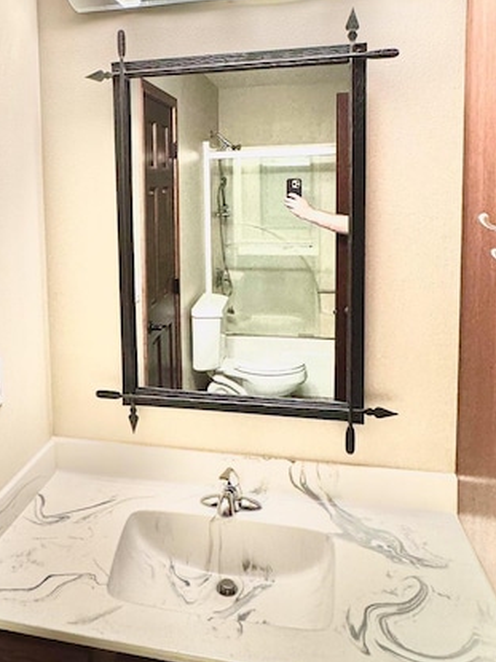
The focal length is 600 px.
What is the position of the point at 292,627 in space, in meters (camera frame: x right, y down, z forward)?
(0.07, 0.53, 1.23)

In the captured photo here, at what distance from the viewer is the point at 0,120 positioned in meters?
1.27

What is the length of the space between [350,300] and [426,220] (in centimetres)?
26

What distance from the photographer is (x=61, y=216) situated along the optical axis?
1548mm

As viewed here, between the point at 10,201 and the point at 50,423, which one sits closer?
the point at 10,201

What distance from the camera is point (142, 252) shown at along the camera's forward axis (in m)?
1.53

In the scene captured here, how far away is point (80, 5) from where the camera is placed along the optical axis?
53.9 inches

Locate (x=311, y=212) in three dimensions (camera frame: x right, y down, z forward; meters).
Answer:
(0.15, -0.30, 1.45)

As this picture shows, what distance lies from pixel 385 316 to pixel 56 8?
116cm

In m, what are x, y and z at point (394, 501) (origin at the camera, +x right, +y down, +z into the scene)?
(0.34, 0.39, 1.60)

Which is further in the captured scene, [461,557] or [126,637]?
[461,557]

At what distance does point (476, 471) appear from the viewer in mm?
1415

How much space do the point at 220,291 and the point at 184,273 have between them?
10cm

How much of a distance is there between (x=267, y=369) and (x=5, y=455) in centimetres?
68

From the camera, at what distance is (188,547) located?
1527 mm

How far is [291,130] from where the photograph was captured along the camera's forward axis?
4.63 feet

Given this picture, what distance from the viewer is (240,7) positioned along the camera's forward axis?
1367 millimetres

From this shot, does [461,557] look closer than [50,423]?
Yes

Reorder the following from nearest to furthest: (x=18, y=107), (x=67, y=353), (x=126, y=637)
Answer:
(x=126, y=637) < (x=18, y=107) < (x=67, y=353)

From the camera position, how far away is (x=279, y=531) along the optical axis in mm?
1492

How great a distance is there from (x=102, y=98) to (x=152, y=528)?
3.57 ft

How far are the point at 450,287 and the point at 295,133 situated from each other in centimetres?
52

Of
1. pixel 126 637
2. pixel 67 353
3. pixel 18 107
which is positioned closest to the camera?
pixel 126 637
